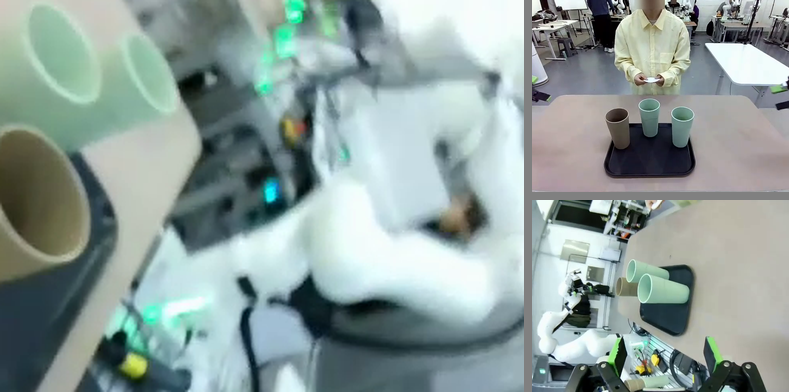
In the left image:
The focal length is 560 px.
Pixel <88, 257> is at a depth of 0.6 meters.
Measured point to point, pixel <145, 351> and pixel <387, 365> are 3.3 meters apart.
Comparing how far pixel <498, 22> and pixel <158, 3> are from the camera, the nearer is pixel <158, 3>.
The straight-line distance between pixel <505, 19> and pixel <498, 22> is 0.1 meters.
